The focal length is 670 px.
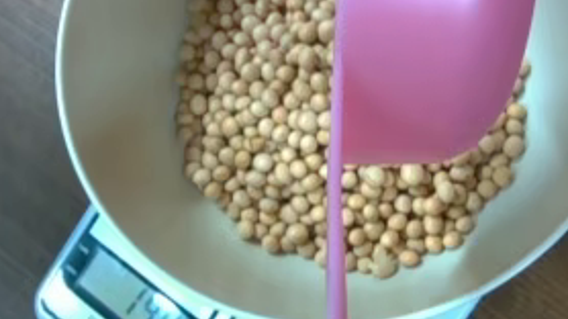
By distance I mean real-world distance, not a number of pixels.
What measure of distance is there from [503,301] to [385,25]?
0.187m

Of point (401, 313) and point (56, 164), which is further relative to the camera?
point (56, 164)

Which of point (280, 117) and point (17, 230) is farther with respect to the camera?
point (17, 230)

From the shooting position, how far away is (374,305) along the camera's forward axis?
0.184 m

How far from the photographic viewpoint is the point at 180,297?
267 millimetres

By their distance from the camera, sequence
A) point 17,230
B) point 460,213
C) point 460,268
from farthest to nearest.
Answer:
point 17,230 > point 460,213 > point 460,268

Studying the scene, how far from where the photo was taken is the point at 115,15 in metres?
0.227

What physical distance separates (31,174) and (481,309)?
0.212m

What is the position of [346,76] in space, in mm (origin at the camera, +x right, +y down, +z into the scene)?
(10, -13, 105)

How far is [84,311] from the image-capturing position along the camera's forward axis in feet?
0.911

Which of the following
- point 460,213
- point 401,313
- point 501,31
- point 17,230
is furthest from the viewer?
point 17,230

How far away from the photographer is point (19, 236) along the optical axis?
31.3 centimetres

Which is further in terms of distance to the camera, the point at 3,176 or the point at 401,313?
the point at 3,176

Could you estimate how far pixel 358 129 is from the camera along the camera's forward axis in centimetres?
11.1

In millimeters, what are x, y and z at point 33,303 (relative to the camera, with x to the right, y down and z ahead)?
(-111, 65, 302)

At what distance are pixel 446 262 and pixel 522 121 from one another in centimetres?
5.9

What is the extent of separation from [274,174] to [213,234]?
29mm

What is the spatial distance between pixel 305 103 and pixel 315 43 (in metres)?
0.022

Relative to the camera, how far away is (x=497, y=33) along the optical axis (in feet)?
0.332

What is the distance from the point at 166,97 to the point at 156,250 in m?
0.075

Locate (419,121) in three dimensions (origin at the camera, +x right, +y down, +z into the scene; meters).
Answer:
(0.023, -0.006, 0.109)

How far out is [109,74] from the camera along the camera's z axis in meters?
0.225

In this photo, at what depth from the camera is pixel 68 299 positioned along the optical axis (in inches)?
11.06
